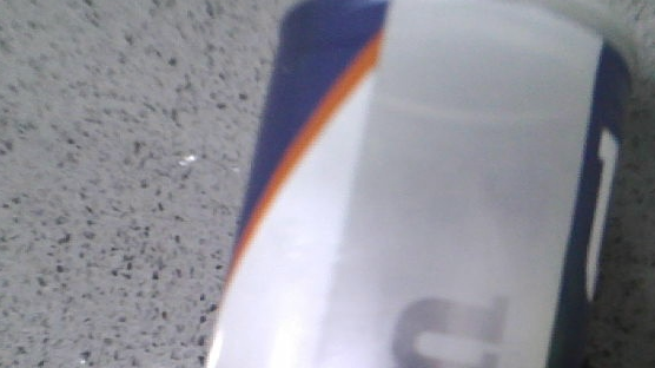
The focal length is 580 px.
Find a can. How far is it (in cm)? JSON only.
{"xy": [395, 359], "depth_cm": 8.7}
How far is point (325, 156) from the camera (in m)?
0.09
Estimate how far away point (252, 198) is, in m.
0.10
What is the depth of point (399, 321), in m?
0.09
